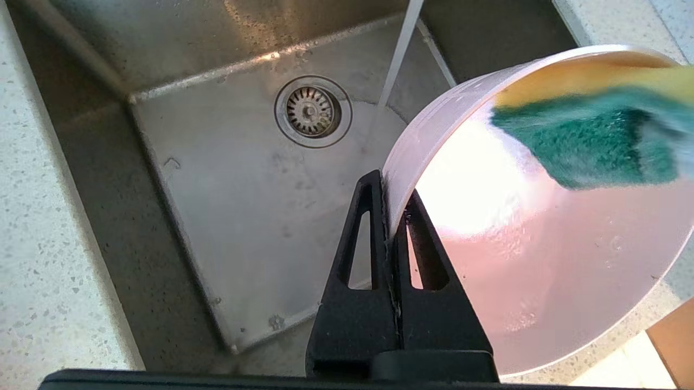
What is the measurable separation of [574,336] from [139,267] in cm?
33.0

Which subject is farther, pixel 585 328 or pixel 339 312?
pixel 585 328

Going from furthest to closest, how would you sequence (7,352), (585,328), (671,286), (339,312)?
(671,286) → (7,352) → (585,328) → (339,312)

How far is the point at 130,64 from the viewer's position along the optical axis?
436 millimetres

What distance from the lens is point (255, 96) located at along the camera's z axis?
0.525 m

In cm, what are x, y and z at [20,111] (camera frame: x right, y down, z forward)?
(-23.8, -6.4, 25.1)

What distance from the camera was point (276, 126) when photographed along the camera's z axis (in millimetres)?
522

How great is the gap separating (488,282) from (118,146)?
40.7cm

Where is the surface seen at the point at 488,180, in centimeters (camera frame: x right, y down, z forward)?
(6.8, -0.9, 17.0)

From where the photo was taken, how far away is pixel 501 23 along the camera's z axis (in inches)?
15.74

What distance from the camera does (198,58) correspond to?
0.483 meters

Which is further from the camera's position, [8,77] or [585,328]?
[8,77]

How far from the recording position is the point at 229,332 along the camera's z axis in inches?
17.59

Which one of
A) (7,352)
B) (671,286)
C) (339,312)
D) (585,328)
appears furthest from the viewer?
(671,286)

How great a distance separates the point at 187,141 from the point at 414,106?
13.37 inches

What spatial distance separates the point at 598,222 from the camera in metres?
0.161

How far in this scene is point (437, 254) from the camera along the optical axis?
0.315ft

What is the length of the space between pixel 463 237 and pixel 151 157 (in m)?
0.447

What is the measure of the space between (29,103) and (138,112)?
0.793ft

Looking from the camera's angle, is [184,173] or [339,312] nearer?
[339,312]

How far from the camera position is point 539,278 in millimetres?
169

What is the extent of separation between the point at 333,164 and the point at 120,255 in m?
0.299

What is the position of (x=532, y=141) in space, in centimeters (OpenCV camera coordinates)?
(8.2, -2.6, 15.7)
